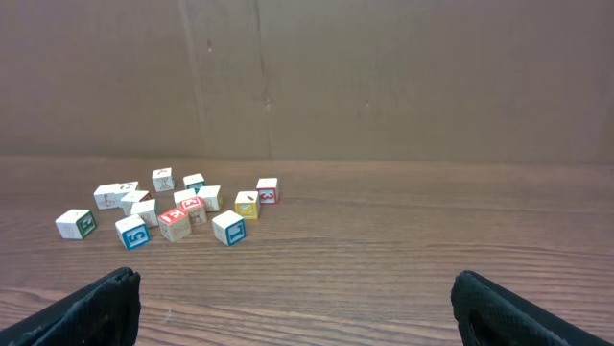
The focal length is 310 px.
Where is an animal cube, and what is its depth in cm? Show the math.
Position in the image: (75, 224)
Edge pixels: (70, 211), (83, 237)
Span in pixels = √((83 − 70)² + (237 − 211)²) = 29 px
Actual span ≈ 4.2 cm
Distance from the camera = focal length × actual span / span in pixels = 310 × 4.2 / 29 = 44.9 cm
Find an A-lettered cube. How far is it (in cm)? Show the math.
Position in the image: (132, 231)
Edge pixels: (126, 217), (139, 246)
Span in pixels = √((139 − 126)² + (246 − 217)²) = 32 px
Actual span ≈ 4.2 cm
Distance from the camera = focal length × actual span / span in pixels = 310 × 4.2 / 32 = 40.7 cm
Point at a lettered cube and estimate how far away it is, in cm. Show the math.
Position in the image: (247, 198)
Edge pixels: (247, 191), (247, 218)
Span in pixels = 218 − 191 = 27 px
Actual span ≈ 3.9 cm
Distance from the camera = focal length × actual span / span in pixels = 310 × 3.9 / 27 = 44.8 cm
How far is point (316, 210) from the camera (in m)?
0.465
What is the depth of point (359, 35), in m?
0.523
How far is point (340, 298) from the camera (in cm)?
31.8
